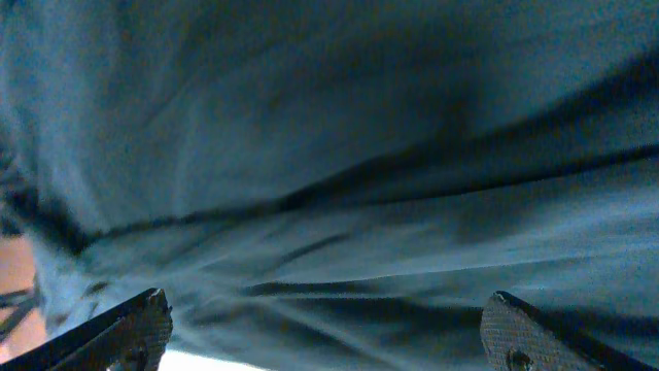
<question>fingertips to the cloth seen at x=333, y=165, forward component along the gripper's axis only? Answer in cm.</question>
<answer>8.7 cm</answer>
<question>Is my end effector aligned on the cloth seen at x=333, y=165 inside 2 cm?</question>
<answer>yes</answer>
